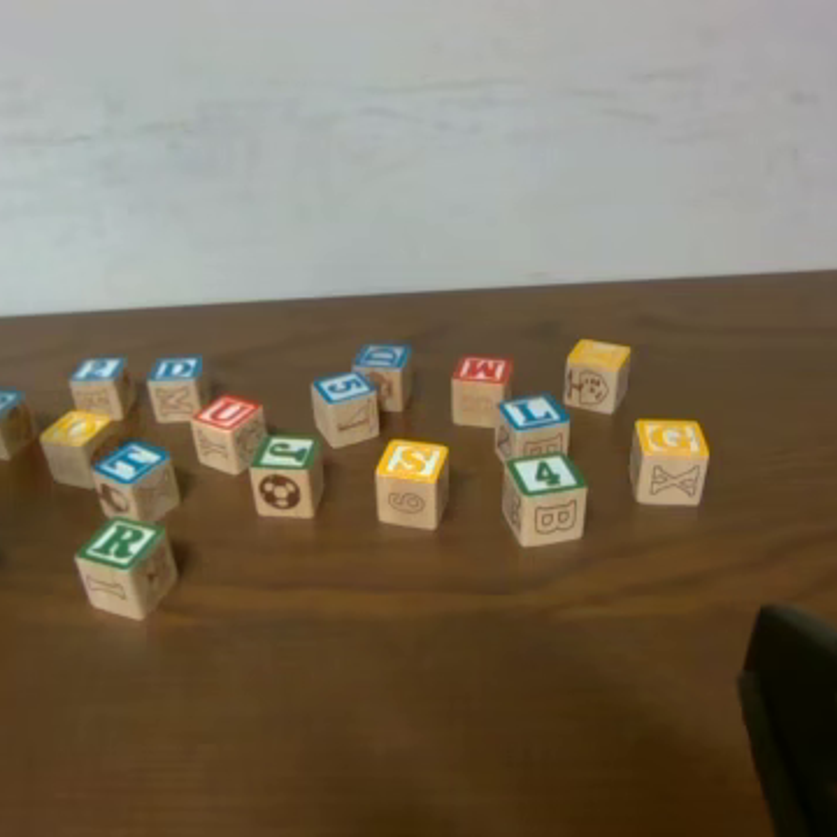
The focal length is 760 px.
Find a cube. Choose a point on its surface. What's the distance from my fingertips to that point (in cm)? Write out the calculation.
Where the fingertips would meet: at (342, 692), depth ≈ 9.5 cm
Cube: at (415, 461), depth ≈ 36.3 cm
Forward = object depth − fingertip depth = 36.3 − 9.5 = 26.8 cm
Right of the fingertips ≈ 3.4 cm
Down from the fingertips ≈ -1.2 cm
Straight-line distance = √(forward² + right² + down²) = √(26.8² + 3.4² + (-1.2)²) = 27.0 cm
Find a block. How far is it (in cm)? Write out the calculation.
Pixel: (126, 561)
Edge pixels: (94, 535), (158, 599)
Span in the image = √((158 − 94)² + (599 − 535)²) = 91 px
True span ≈ 4.0 cm
Depth = focal length × true span / span in the image = 760 × 4.0 / 91 = 33.4 cm
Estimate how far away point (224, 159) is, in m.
0.57
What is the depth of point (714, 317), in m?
0.53
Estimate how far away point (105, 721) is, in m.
0.29
